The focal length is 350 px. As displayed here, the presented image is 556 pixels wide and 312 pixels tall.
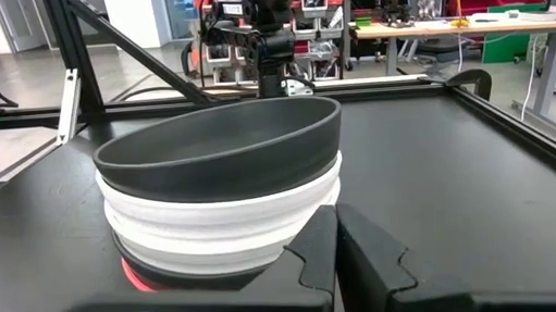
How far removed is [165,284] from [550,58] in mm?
2954

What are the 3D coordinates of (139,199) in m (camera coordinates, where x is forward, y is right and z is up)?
(0.168, -0.065, -0.020)

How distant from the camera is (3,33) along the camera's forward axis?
4663mm

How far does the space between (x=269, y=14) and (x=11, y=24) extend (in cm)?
550.1

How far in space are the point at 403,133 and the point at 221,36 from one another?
1.502 ft

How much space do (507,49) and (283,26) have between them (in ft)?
12.185

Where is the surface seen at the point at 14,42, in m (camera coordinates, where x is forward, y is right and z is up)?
(4.764, -3.439, 1.481)

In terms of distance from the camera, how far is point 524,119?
2430 millimetres

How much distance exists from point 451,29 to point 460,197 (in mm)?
1932

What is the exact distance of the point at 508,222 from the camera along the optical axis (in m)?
0.323

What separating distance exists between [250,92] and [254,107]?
458mm

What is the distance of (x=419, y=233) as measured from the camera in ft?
1.061

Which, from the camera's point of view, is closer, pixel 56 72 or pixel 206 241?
pixel 206 241

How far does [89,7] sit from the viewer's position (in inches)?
24.79

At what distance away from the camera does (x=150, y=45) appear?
4.841m

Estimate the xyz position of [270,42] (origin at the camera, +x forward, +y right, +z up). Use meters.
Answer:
(0.644, -0.013, 0.207)

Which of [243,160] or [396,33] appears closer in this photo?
[243,160]

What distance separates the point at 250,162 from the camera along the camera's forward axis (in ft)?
0.517

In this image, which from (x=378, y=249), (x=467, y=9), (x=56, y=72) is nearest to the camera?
(x=378, y=249)

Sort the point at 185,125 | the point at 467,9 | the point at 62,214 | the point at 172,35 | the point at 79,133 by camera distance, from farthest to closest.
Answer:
the point at 172,35 > the point at 467,9 > the point at 79,133 > the point at 62,214 > the point at 185,125

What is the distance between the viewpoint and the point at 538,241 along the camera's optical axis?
297 mm

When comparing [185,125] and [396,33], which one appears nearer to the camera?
[185,125]

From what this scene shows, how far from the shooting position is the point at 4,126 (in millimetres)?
718
